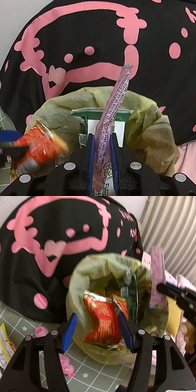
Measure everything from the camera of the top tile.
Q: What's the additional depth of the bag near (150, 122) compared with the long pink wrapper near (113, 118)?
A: 58 millimetres
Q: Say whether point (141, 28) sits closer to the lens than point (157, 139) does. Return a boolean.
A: false
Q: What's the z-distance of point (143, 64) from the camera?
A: 309 millimetres
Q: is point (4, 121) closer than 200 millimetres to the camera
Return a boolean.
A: false
